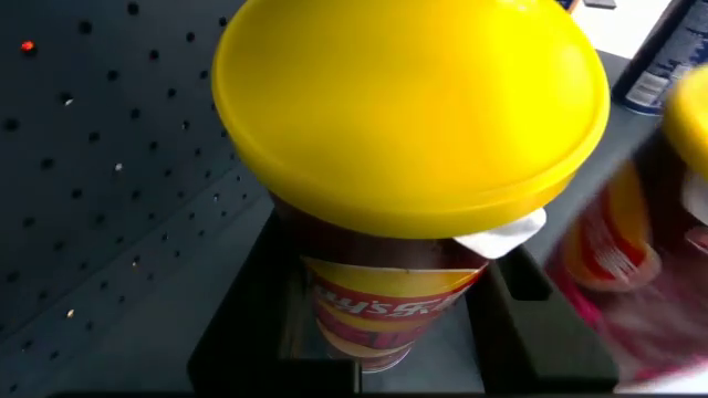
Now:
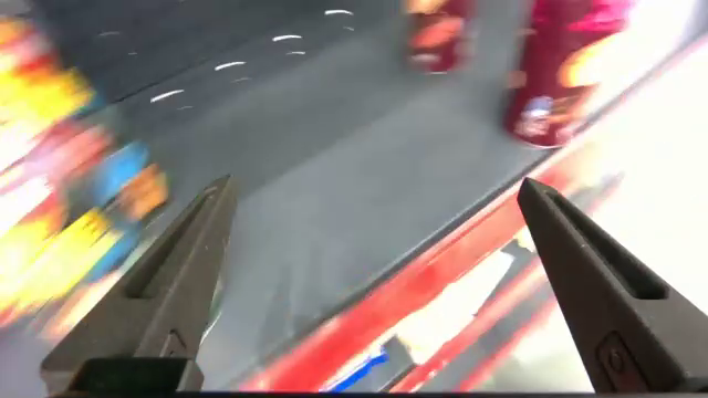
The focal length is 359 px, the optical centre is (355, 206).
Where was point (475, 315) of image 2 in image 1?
out of view
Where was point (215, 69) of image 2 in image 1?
out of view
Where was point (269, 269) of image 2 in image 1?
out of view
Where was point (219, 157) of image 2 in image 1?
out of view
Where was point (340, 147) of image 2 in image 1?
out of view
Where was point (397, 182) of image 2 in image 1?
out of view
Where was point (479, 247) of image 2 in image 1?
out of view
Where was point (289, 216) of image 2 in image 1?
out of view
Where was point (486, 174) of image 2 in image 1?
out of view
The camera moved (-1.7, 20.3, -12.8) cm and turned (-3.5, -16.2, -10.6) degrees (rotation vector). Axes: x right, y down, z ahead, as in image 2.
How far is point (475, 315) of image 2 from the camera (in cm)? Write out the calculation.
Same point in image 1: out of view, so can't triangulate
Depth by eye ≈ 64.8 cm
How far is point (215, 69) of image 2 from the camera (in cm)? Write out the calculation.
Same point in image 1: out of view, so can't triangulate
Depth by eye ≈ 41.1 cm
